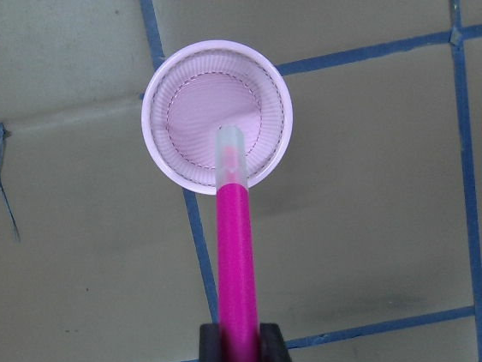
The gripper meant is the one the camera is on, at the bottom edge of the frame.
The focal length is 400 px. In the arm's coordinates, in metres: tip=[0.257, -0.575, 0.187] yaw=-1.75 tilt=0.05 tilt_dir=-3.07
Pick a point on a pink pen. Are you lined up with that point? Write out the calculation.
Pink pen: pixel (239, 325)
Spot straight below the gripper: (239, 349)
Error right in the image ≈ 0.000 m
Error up in the image ≈ 0.013 m
Image right, in the arm's axes = (cos(yaw), sin(yaw)) = (cos(-1.75), sin(-1.75)) = (-0.178, -0.984)
Image up, in the arm's axes = (-sin(yaw), cos(yaw)) = (0.984, -0.178)
Move = error right × image right + error up × image up = 0.000 × (-0.178, -0.984) + 0.013 × (0.984, -0.178) = (0.013, -0.002) m
New position = tip + move = (0.257, -0.575) + (0.013, -0.002) = (0.270, -0.577) m
Length of the move = √(0.013² + (-0.002)²) = 0.013 m
Lined up (within 0.02 m)? 0.013 < 0.02, so yes
